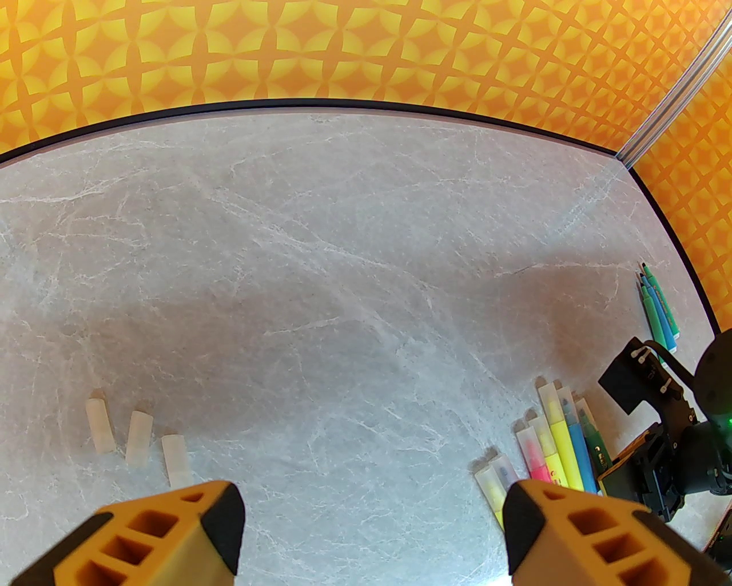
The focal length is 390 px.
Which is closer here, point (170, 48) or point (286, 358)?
point (286, 358)

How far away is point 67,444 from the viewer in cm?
18.8

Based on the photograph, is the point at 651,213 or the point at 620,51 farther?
the point at 651,213

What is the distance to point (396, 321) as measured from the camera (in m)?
0.300

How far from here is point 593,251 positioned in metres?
0.425

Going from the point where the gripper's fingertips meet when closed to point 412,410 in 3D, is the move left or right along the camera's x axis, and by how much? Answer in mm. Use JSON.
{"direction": "right", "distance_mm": 40}

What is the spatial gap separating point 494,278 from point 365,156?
0.597 feet

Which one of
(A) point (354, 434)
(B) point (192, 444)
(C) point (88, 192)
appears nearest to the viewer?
(B) point (192, 444)

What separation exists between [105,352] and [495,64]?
55.6 centimetres

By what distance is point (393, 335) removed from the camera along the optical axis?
29.5cm

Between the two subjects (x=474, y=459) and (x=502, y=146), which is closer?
(x=474, y=459)

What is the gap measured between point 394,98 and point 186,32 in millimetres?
282

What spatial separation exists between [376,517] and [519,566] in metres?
0.175

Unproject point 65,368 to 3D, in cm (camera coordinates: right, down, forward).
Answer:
(-21.8, 4.4, 21.0)

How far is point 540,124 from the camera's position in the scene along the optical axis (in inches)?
21.64

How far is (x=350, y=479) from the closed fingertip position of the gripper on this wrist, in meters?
0.160

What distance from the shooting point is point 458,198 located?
38.9 cm

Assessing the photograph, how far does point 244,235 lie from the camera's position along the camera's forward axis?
30.0 cm

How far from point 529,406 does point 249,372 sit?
22.6cm

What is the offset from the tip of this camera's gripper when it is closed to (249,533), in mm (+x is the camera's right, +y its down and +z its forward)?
(-67, 96, 111)

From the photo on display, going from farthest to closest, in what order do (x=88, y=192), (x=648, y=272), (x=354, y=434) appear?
(x=648, y=272) → (x=88, y=192) → (x=354, y=434)

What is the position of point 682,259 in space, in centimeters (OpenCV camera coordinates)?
(64.2, -9.7, 55.6)

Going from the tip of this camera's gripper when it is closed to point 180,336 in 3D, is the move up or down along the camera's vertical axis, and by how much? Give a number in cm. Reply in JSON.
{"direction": "up", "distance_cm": 2.5}

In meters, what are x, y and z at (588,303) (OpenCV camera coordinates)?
(0.250, -0.005, 0.375)

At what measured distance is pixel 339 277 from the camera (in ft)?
1.002

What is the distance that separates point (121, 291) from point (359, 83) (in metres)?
0.363

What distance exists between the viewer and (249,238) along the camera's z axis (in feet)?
0.986
